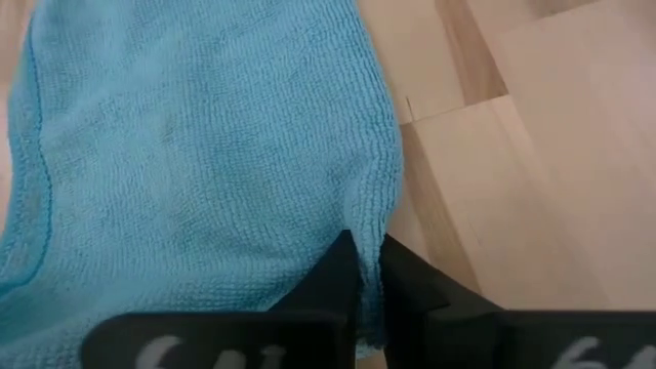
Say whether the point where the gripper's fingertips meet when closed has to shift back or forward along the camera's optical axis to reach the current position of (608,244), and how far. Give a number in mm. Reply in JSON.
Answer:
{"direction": "back", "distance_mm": 21}

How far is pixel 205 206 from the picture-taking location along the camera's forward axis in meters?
0.117

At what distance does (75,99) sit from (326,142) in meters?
0.116

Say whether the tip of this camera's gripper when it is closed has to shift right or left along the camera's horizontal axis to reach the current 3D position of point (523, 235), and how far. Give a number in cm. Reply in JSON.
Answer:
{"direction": "right", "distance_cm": 4.4}

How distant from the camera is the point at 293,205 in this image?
0.111 meters

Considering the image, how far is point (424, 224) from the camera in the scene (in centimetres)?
9.9

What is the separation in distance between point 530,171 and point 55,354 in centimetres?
16.0

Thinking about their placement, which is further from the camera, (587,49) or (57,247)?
(57,247)

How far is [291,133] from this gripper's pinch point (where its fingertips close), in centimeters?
4.6

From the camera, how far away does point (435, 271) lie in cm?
7.4

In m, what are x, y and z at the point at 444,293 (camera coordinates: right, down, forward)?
(0.022, 0.020, 0.064)

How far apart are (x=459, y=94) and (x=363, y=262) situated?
61mm

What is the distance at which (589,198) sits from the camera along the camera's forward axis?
0.092m

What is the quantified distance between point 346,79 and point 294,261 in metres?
0.064

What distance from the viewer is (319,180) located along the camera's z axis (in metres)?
0.111

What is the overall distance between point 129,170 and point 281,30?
0.080 metres

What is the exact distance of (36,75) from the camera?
14.7 centimetres

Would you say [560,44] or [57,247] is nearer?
[560,44]

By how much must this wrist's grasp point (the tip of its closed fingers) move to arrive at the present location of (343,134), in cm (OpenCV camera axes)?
(-0.6, -3.7, 0.1)

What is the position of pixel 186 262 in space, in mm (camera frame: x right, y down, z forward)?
(-50, 26, 115)

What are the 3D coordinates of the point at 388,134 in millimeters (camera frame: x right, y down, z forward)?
(18, -17, 105)

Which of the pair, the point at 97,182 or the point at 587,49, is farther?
the point at 97,182

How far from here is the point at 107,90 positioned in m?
0.140

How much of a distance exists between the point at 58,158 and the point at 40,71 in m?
0.044

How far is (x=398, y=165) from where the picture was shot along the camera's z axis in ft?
0.338
